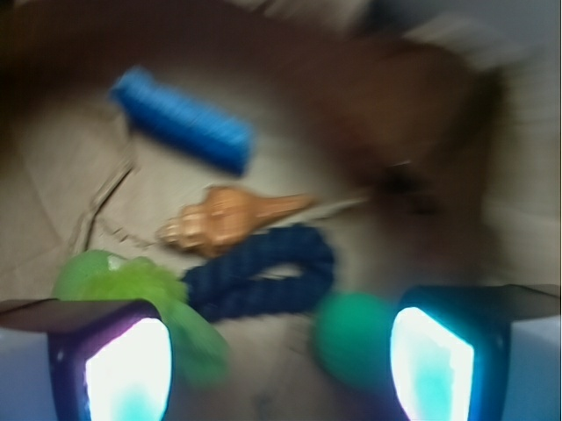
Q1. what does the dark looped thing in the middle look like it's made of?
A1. It looks like braided or twisted rope.

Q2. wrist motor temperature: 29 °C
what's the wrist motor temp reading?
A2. 29 °C

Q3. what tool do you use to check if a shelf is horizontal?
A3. A spirit level

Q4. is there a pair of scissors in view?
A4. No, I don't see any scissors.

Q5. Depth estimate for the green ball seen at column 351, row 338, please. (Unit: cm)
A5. Around 12.3 cm.

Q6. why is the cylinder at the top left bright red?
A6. It's blue, not red.

